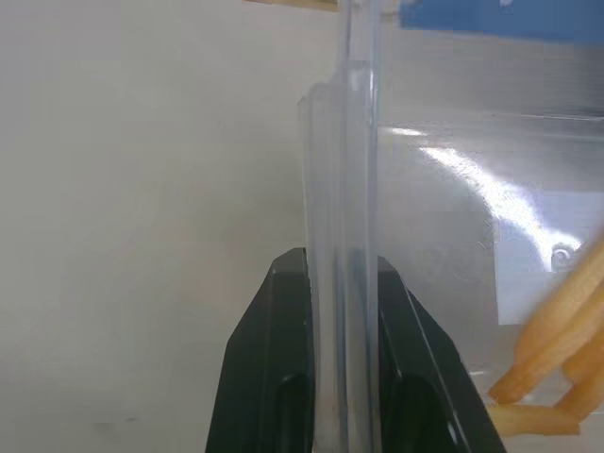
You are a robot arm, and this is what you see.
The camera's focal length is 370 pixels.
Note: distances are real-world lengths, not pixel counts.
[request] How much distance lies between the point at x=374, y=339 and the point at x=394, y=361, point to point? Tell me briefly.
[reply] Best guess: 0.7 cm.
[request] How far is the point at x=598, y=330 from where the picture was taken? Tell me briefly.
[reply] 11.4 cm, roughly.
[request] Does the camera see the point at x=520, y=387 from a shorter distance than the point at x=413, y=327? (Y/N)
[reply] N
